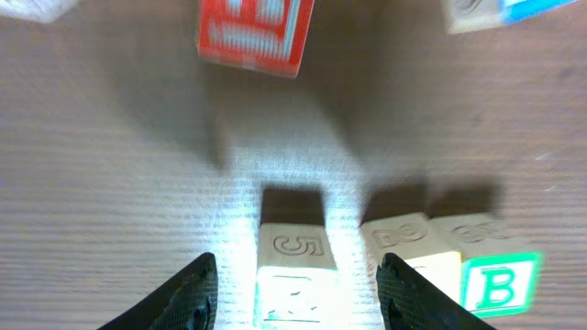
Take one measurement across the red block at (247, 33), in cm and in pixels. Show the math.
Physical span ≈ 2.8 cm
Edges: (199, 29), (304, 38)
Span in pixels = sqrt((304 - 199)^2 + (38 - 29)^2) = 105 px
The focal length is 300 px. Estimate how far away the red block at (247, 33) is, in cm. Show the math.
Depth = focal length * physical span / span in pixels = 300 * 2.8 / 105 = 8.0 cm
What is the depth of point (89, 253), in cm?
13.1
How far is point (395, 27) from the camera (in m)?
0.109
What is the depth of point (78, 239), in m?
0.128
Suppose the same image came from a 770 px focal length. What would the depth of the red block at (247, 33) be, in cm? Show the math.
Depth = focal length * physical span / span in pixels = 770 * 2.8 / 105 = 20.5 cm
